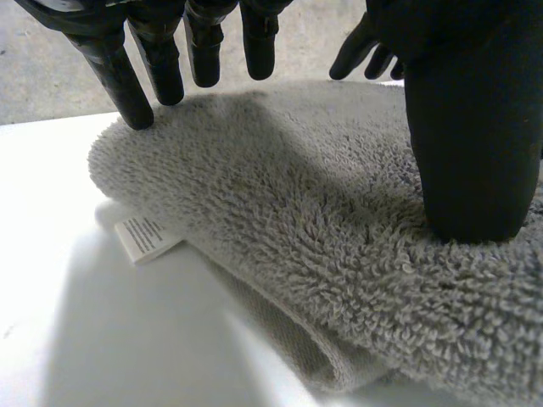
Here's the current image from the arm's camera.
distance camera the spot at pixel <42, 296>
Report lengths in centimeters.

Approximately 24.3 cm

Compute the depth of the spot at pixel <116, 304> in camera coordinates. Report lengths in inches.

Approximately 9.5 in

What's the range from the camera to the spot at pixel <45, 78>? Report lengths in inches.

Approximately 20.0 in

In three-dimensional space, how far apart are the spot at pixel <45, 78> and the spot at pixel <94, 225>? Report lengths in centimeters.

Approximately 34.8 cm

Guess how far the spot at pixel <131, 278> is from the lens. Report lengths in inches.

Approximately 10.2 in

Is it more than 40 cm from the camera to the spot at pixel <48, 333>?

No

